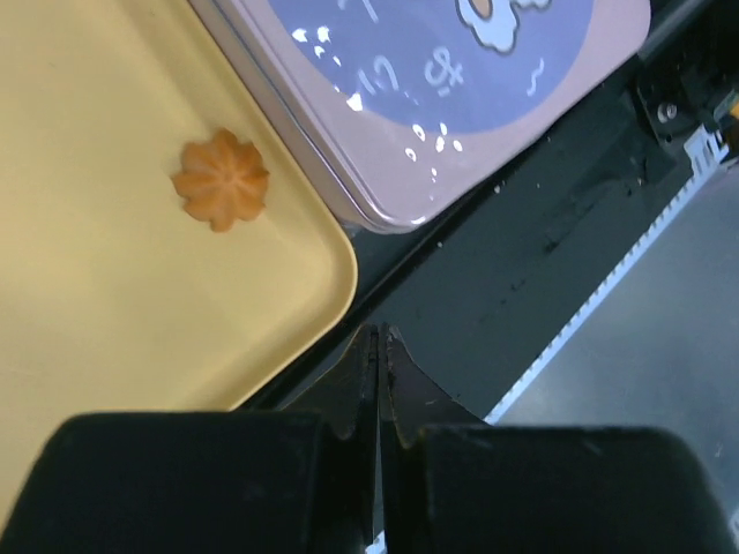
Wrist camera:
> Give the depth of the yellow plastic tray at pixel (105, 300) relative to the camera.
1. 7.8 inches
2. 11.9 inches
1
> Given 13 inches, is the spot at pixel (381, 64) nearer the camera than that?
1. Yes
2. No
1
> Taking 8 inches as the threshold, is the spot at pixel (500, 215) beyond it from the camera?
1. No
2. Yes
2
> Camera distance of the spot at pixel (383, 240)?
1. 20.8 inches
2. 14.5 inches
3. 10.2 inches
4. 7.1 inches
3
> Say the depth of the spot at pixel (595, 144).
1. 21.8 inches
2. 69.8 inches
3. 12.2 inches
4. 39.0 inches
3
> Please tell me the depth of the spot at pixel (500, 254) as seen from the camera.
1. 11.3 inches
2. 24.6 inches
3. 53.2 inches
1
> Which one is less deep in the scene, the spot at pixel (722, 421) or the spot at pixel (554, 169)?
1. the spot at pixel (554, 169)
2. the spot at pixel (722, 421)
1
